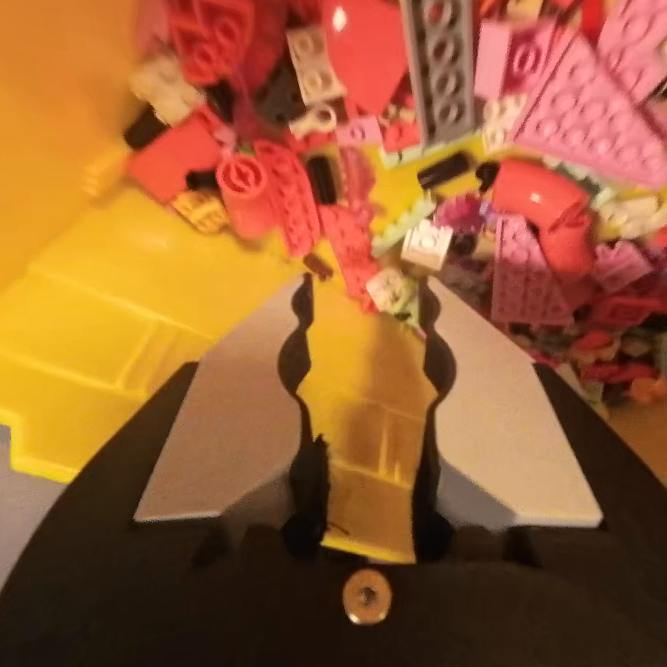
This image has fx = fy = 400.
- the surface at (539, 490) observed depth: 0.06 m.
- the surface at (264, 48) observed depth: 0.11 m.
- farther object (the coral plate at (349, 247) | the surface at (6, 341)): The coral plate at (349, 247).
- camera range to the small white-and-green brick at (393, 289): 0.17 m.
